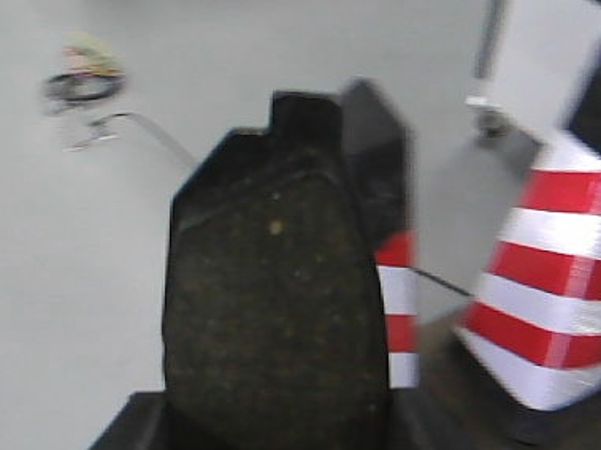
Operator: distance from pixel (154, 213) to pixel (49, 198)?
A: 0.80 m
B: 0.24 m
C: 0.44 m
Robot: B: 0.24 m
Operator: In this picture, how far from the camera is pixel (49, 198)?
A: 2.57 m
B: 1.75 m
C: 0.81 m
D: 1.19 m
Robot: B: 1.75 m
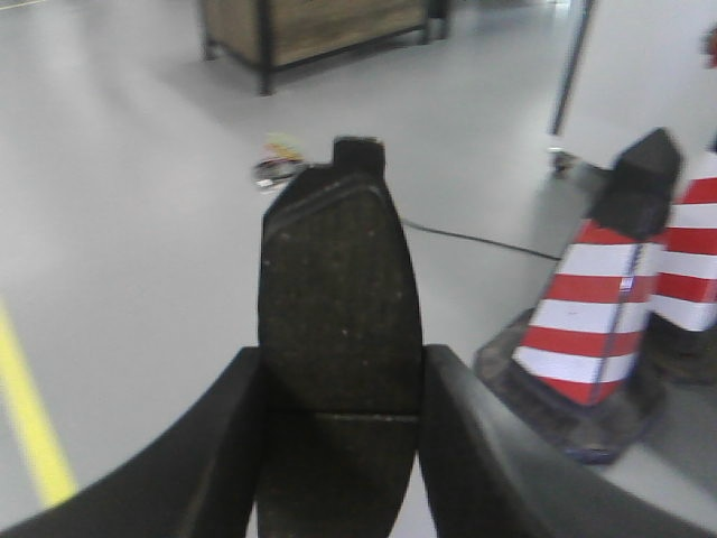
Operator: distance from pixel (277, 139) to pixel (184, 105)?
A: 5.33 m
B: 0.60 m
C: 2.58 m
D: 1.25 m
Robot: B: 0.60 m
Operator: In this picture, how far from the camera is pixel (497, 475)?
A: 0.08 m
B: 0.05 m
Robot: A: 0.08 m
